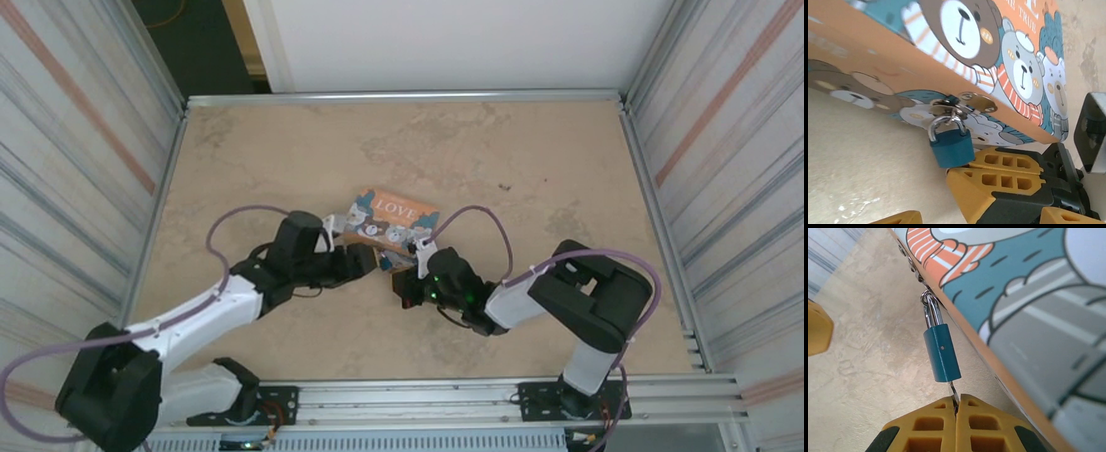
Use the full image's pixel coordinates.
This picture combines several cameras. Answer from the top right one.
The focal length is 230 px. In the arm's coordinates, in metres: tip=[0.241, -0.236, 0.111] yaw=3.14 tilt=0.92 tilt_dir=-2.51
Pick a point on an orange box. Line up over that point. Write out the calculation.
Orange box: at (880, 54)
Spot straight below the gripper: (879, 186)
Error right in the image ≈ -0.034 m
Error up in the image ≈ 0.064 m
Image right, in the arm's axes = (cos(yaw), sin(yaw)) = (cos(3.14), sin(3.14)) = (-1.000, 0.002)
Image up, in the arm's axes = (-sin(yaw), cos(yaw)) = (-0.002, -1.000)
Move = error right × image right + error up × image up = -0.034 × (-1.000, 0.002) + 0.064 × (-0.002, -1.000) = (0.034, -0.064) m
New position = tip + move = (0.241, -0.236) + (0.034, -0.064) = (0.275, -0.300) m
Length of the move = √(0.034² + (-0.064)²) = 0.072 m
Lined up before the move (within 0.02 m)? 0.072 ≥ 0.02, so no
